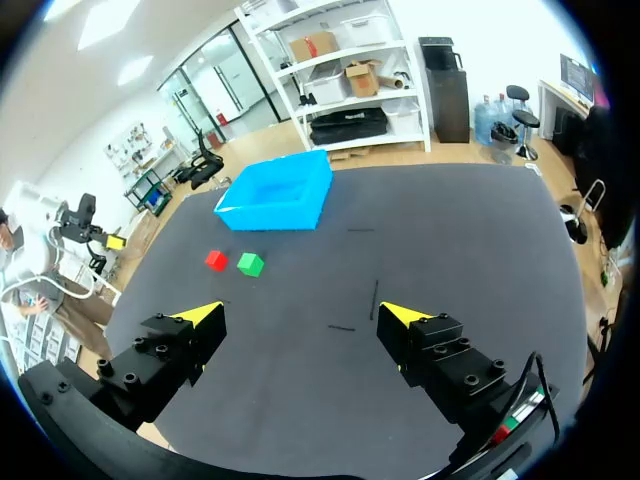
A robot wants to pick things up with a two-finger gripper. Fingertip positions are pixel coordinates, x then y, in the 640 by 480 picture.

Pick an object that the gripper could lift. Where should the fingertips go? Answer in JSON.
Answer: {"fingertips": [[240, 280], [266, 254]]}

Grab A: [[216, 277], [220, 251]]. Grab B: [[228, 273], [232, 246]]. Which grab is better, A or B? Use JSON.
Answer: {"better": "A", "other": "misses"}

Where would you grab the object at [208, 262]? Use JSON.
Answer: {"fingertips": [[210, 278], [228, 249]]}

